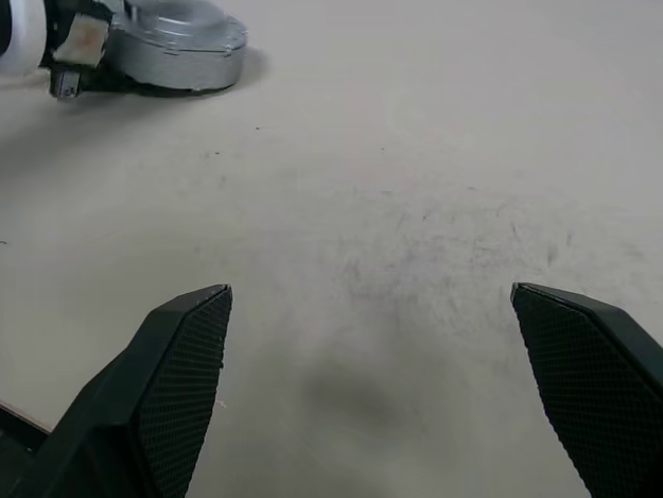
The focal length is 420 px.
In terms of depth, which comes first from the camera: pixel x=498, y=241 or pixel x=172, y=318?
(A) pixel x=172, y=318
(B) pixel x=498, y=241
A
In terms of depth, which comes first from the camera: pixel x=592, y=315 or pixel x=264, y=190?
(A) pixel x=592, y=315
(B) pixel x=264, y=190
A
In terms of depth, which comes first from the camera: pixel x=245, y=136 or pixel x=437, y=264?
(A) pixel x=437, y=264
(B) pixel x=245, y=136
A
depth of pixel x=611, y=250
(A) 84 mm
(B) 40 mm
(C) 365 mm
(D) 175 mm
D
